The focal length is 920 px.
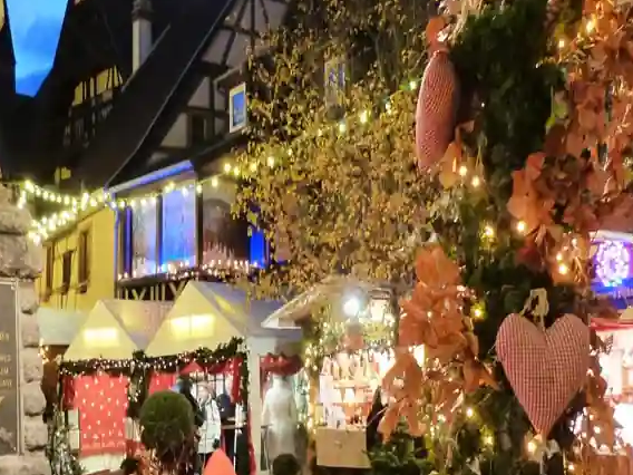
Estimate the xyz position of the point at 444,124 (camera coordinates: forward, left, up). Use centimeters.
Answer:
(308, -42, 37)

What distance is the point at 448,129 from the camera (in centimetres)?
308

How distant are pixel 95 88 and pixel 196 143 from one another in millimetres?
7270

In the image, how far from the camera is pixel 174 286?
21.7 metres

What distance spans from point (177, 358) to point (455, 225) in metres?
11.4

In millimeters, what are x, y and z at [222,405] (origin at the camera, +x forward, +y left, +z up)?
(14251, 1476, -2629)

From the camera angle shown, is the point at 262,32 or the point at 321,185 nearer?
the point at 321,185

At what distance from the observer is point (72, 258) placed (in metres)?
27.2

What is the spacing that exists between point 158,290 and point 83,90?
400 inches

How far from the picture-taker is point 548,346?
284 centimetres

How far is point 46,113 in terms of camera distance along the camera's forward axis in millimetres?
31029

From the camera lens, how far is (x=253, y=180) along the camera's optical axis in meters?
17.3

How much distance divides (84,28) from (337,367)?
19.8 metres

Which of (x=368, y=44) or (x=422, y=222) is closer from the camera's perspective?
(x=422, y=222)

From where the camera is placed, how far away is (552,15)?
9.92 feet

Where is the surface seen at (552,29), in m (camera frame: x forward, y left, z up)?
(3.04, -0.76, 0.67)

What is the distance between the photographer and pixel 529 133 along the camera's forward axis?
118 inches

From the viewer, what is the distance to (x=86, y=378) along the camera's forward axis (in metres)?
16.9

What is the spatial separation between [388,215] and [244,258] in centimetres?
745

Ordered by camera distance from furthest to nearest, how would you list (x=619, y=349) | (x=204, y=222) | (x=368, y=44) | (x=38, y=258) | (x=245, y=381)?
(x=204, y=222) > (x=368, y=44) > (x=245, y=381) > (x=619, y=349) > (x=38, y=258)

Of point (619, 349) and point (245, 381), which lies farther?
point (245, 381)

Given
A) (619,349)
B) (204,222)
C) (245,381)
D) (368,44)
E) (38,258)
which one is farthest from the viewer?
(204,222)

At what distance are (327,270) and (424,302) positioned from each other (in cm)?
1206
